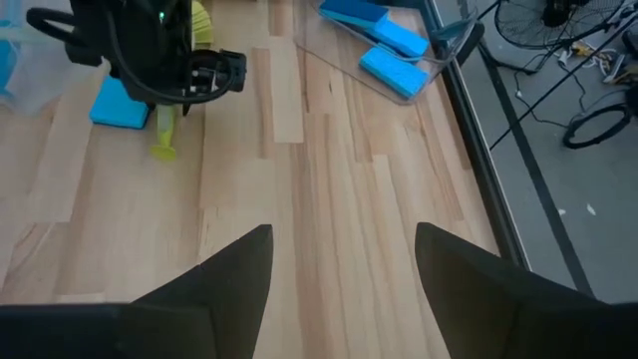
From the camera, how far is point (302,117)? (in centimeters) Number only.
47.1
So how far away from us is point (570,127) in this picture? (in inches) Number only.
67.6
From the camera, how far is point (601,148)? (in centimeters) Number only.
173.3
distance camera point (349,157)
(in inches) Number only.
17.9
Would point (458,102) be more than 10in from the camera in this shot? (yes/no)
Yes.
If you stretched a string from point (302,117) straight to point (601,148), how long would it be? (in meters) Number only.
2.015
